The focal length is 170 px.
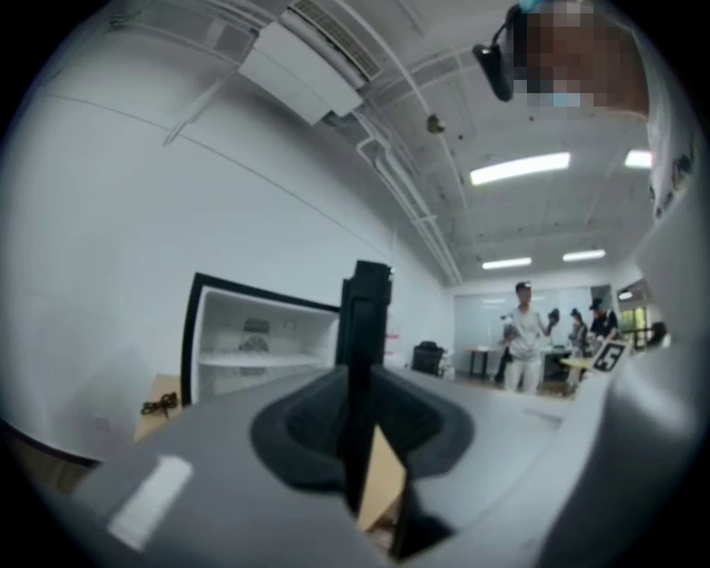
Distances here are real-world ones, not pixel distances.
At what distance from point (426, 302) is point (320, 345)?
3.444m

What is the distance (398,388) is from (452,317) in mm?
5562

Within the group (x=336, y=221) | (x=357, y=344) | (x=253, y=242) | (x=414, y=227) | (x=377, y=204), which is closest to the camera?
(x=357, y=344)

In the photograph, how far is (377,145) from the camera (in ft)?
5.076

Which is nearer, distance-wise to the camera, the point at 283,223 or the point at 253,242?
the point at 253,242

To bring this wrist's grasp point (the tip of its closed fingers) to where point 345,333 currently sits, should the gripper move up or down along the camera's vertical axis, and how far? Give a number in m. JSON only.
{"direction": "up", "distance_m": 0.019}

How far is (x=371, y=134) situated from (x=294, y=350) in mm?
1791

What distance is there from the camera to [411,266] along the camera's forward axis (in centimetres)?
301.7

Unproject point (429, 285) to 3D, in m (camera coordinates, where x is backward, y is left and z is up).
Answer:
(-3.850, -1.788, -0.028)

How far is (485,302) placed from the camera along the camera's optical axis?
168.80 inches

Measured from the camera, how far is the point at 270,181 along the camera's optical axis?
1.090m

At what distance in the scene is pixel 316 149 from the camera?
1.497 meters

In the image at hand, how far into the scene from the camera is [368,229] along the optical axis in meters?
2.078

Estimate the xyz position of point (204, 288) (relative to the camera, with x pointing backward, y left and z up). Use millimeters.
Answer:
(-257, 291, -9)

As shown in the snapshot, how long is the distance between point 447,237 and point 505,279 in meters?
2.498

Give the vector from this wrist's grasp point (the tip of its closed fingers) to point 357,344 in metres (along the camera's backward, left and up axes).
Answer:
(-0.002, 0.007, 0.012)

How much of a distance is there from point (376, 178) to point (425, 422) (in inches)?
111.47

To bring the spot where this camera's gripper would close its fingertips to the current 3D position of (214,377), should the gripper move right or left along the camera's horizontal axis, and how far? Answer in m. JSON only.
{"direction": "left", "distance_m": 0.437}

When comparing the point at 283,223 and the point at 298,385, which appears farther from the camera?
the point at 283,223

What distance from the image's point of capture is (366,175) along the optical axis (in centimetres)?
220.5

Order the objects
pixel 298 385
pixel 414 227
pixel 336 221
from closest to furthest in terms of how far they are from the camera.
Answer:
pixel 298 385, pixel 336 221, pixel 414 227

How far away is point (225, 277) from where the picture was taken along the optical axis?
0.846 m

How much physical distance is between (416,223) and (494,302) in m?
3.877

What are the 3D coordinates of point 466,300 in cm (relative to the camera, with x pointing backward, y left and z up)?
(-467.8, -346.3, -49.0)

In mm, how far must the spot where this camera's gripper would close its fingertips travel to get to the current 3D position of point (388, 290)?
53

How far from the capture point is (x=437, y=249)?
3052 mm

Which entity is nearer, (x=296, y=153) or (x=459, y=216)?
(x=296, y=153)
